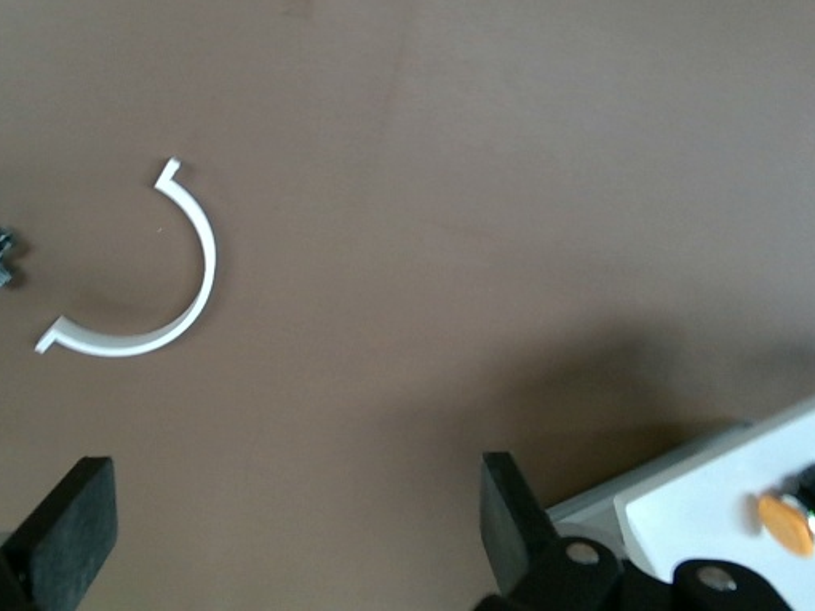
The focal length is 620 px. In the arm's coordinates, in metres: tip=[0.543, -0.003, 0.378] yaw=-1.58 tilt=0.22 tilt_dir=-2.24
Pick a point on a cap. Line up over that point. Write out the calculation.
Cap: at (783, 520)
Where the gripper would land: (251, 212)
Offset right in the picture: about 0.332 m
Offset up in the picture: about -0.182 m
Picture right, in the arm's axes = (cos(yaw), sin(yaw)) = (cos(-1.58), sin(-1.58)) = (-0.009, -1.000)
Picture up, in the arm's axes = (-sin(yaw), cos(yaw)) = (1.000, -0.009)
Move = offset right * picture right + offset up * picture up = 0.332 * (-0.009, -1.000) + (-0.182) * (1.000, -0.009) = (-0.185, -0.330) m
Target = tip + move = (0.543, -0.003) + (-0.185, -0.330) = (0.358, -0.333) m
Distance to move = sqrt((-0.185)^2 + (-0.330)^2) = 0.378 m
Already lined up (within 0.02 m)? 0.378 >= 0.02, so no
